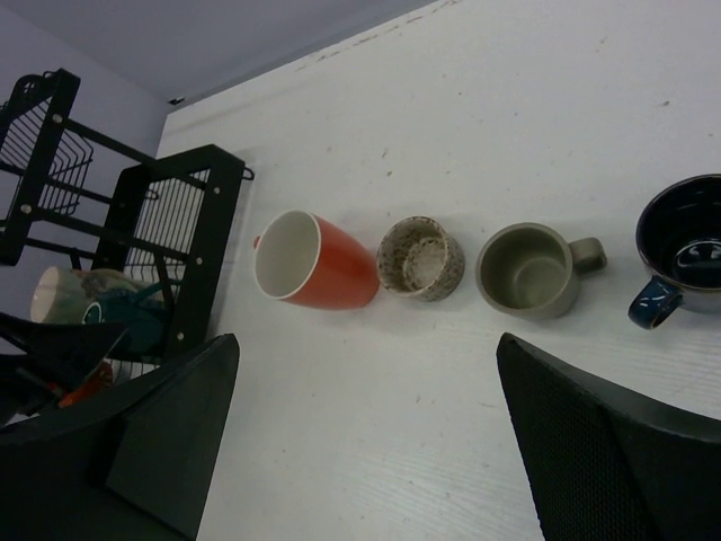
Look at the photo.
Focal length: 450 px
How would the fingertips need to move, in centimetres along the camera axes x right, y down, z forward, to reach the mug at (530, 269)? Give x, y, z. (12.7, -2.4, 19.6)
